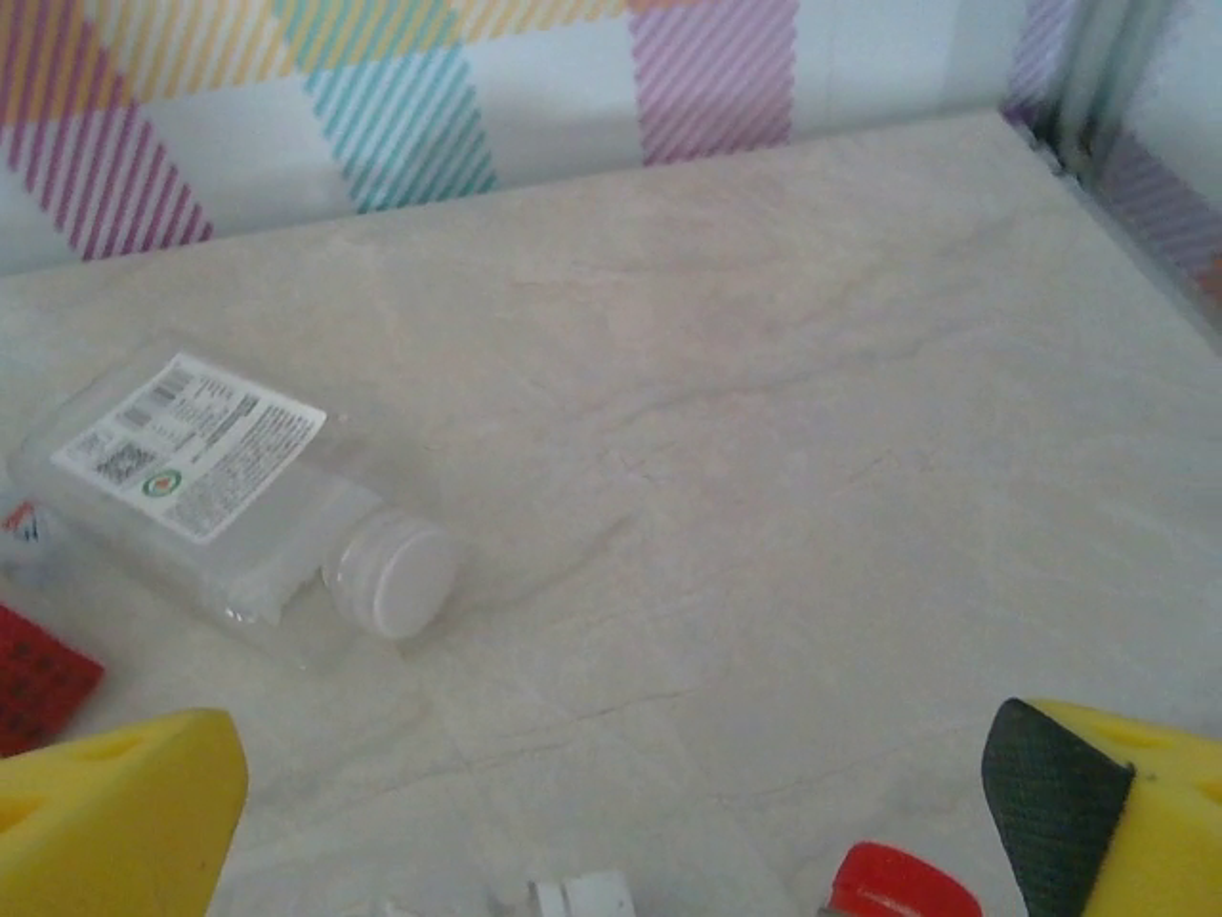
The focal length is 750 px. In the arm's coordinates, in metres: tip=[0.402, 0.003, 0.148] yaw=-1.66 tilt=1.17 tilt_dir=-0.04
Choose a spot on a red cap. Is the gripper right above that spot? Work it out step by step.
Red cap: at (898, 883)
Where the gripper would land: below the image
Offset right in the image ≈ 0.051 m
Offset up in the image ≈ 0.002 m
Image right, in the arm's axes = (cos(yaw), sin(yaw)) = (cos(-1.66), sin(-1.66)) = (-0.089, -0.996)
Image up, in the arm's axes = (-sin(yaw), cos(yaw)) = (0.996, -0.089)
Move = offset right × image right + offset up × image up = 0.051 × (-0.089, -0.996) + 0.002 × (0.996, -0.089) = (-0.003, -0.051) m
Target = tip + move = (0.402, 0.003) + (-0.003, -0.051) = (0.399, -0.048) m
Distance to move = √((-0.003)² + (-0.051)²) = 0.051 m
Lined up (within 0.02 m)? 0.051 ≥ 0.02, so no
